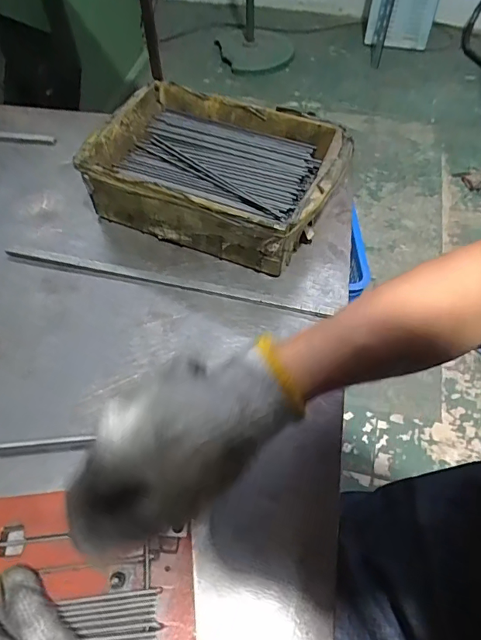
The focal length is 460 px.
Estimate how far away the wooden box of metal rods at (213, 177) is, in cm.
50.3
